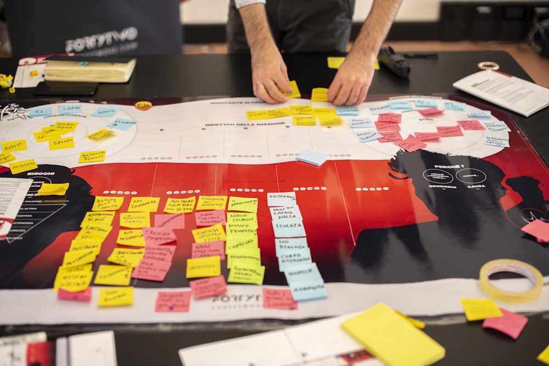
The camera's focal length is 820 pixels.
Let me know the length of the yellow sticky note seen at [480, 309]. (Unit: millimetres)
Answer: 57 millimetres.
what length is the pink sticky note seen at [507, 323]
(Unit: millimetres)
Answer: 58 millimetres.
